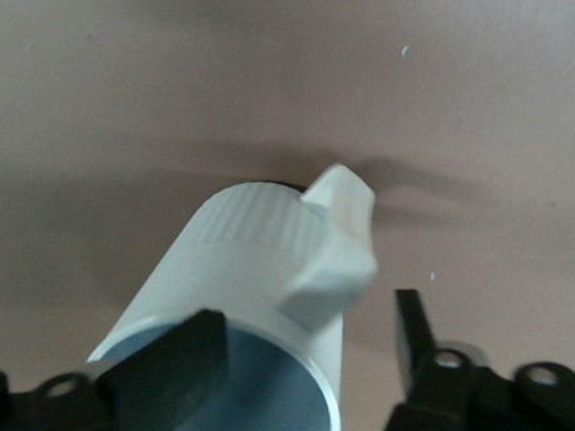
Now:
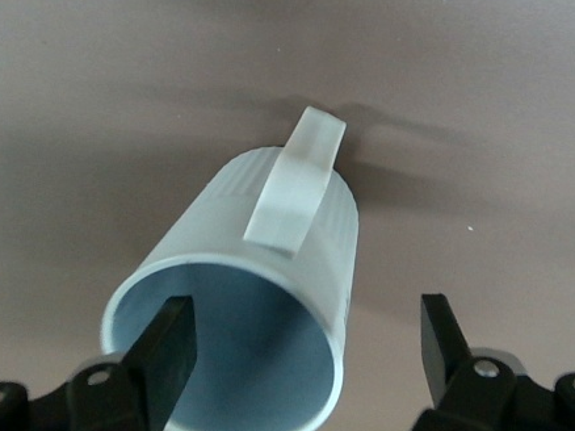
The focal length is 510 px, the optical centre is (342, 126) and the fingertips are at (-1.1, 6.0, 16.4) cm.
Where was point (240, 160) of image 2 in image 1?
[224, 198]
